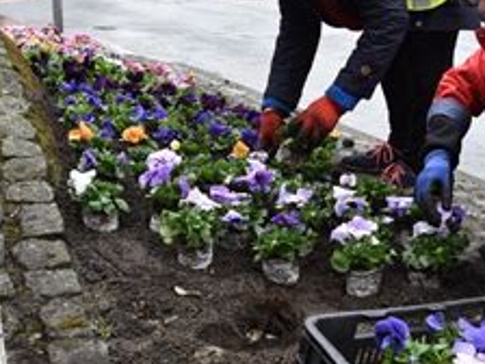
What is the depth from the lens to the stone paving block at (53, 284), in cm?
255.3
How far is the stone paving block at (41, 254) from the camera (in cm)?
269.5
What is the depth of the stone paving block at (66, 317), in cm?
237.9
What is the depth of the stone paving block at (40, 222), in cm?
286.5
